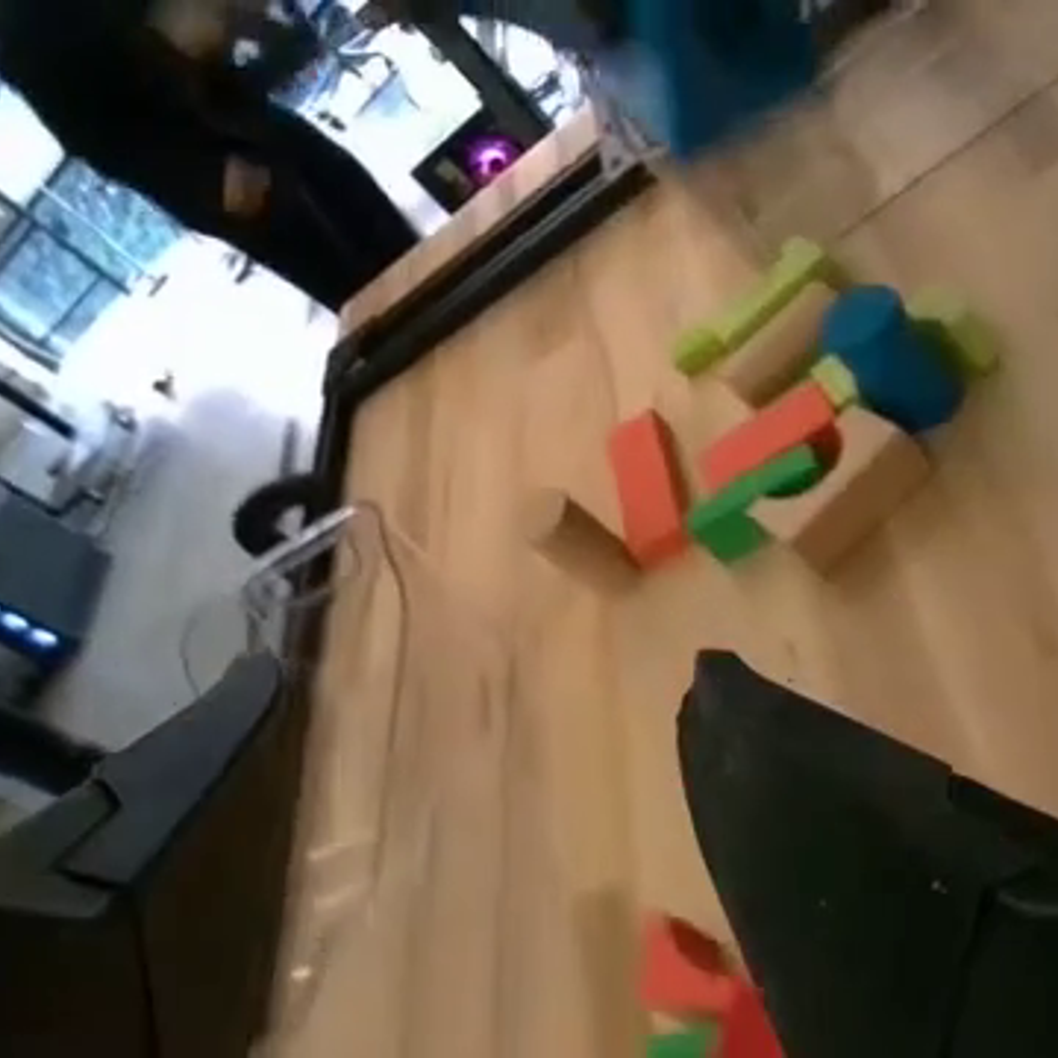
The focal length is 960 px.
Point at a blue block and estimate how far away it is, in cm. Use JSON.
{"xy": [906, 380], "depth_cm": 36.9}
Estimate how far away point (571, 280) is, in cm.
66.5
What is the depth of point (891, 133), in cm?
50.1
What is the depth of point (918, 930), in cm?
6.4
